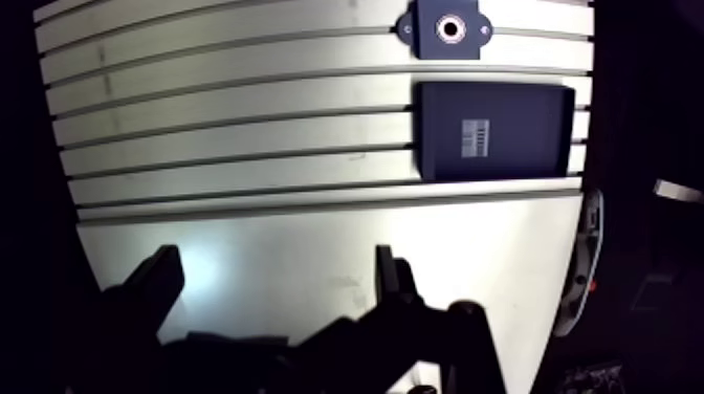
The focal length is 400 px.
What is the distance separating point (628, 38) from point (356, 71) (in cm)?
149.1

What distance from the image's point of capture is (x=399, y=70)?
474 millimetres

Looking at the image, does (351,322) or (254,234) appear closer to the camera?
(351,322)

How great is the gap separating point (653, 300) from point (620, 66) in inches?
57.41

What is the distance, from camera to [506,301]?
1.999 ft

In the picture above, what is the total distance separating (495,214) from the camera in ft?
1.783

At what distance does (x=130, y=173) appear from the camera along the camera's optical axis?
52.2 centimetres

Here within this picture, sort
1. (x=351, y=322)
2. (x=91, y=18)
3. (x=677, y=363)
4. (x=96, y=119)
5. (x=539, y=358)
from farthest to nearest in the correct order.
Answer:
(x=677, y=363), (x=539, y=358), (x=96, y=119), (x=91, y=18), (x=351, y=322)

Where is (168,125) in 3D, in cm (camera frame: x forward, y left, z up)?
(49.3, 24.1, 11.1)

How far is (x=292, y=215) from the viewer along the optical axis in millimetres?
539

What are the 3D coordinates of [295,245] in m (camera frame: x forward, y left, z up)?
(0.560, 0.073, -0.053)

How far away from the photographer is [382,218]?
0.545m

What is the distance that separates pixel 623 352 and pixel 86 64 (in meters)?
2.919

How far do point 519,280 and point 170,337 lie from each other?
23.73 inches

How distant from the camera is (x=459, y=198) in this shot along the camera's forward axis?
540mm

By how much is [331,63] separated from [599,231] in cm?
46.5

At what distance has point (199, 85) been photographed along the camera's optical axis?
478 mm

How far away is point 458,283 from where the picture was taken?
589 mm

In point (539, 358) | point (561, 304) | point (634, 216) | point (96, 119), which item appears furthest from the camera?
point (634, 216)

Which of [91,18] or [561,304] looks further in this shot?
[561,304]

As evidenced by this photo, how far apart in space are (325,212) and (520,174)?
0.896 feet

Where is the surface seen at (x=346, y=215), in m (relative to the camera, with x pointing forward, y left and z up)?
(0.540, 0.002, -0.010)

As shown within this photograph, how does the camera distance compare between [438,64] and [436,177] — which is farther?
[436,177]
